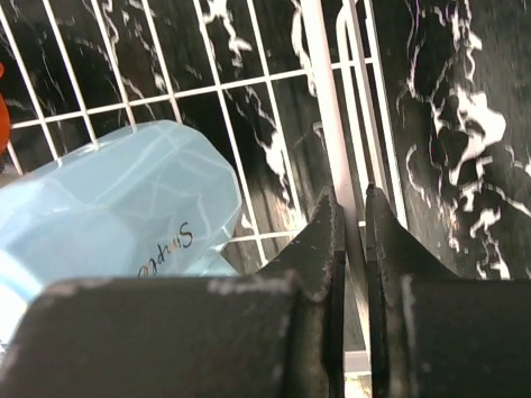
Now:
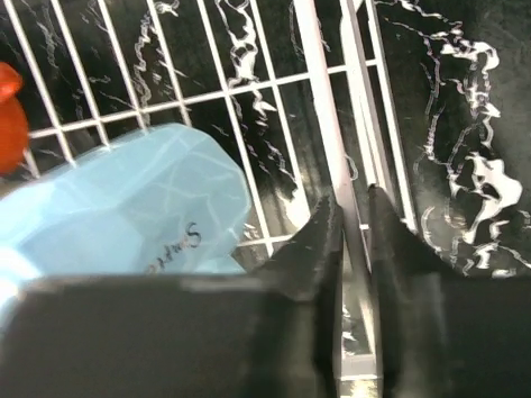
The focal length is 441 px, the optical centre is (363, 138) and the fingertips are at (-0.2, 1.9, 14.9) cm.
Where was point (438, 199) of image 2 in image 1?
[421, 138]
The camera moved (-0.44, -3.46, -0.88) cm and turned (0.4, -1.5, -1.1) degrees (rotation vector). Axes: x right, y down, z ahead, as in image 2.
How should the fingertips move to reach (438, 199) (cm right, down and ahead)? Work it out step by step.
Same point in image 1: (421, 138)
Lens distortion: small
Without the rotation = (421, 138) rotated by (-0.4, 1.5, 1.1) degrees = (433, 142)
Shift in y = 142 - 199 = -57 px
Pixels from centre = 142 - 138 = 4 px
Depth = (focal length * move down - pixels from centre * move ahead) / shift = (441 * (-3.46) - 4 * (-0.88)) / (-57) = (-1525.86 - (-3.52)) / (-57) = -1522.34 / (-57) = 26.7 cm
Right of the camera = (x - centre x) * depth / focal length = (438 - 363) * 26.7 / 441 = 4.5 cm
Down from the camera = (y - centre y) * depth / focal length = (199 - 138) * 26.7 / 441 = 3.7 cm
From the fingertips = (right, down, depth) - fingertips = (4.5, 3.7, 26.7) - (-0.2, 1.9, 14.9) = (4.7, 1.8, 11.8) cm
Between the fingers? no
